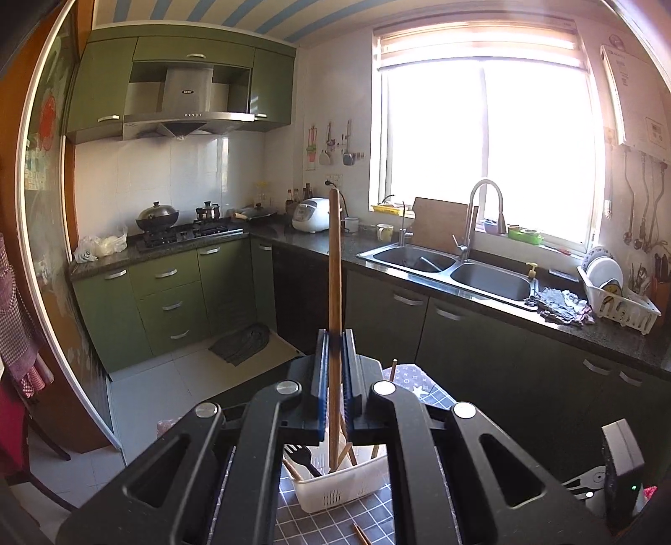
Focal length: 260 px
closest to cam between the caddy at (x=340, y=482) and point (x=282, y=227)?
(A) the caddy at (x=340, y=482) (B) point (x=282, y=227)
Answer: A
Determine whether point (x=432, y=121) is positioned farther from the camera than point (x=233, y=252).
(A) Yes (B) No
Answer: B
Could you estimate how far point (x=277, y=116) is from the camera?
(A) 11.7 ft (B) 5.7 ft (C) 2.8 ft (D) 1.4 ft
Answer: B
